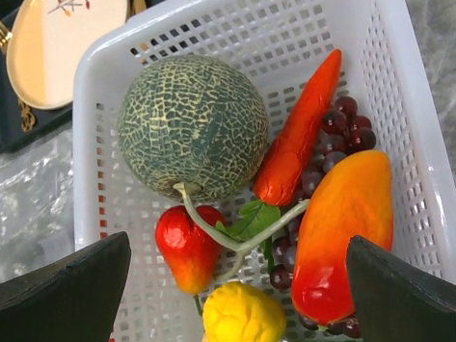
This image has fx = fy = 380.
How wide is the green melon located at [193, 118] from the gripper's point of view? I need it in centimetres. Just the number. 11.2
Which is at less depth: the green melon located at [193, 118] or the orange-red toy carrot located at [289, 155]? green melon
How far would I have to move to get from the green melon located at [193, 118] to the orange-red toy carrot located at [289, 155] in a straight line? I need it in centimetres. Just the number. 9.1
